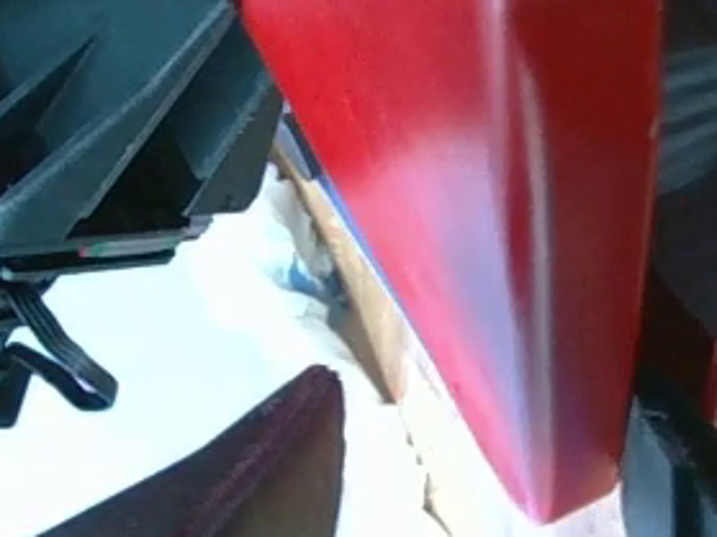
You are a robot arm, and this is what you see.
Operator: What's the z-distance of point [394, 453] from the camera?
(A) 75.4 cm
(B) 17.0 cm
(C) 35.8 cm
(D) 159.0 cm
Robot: (A)
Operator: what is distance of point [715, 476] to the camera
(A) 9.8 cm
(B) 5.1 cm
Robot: (A)
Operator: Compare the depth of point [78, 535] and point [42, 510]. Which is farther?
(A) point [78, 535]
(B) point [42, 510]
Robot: (B)
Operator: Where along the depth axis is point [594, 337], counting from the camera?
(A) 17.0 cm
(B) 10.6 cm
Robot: (B)
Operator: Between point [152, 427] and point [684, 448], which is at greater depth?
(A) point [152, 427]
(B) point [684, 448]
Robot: (A)
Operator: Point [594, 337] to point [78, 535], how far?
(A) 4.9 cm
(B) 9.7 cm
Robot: (A)
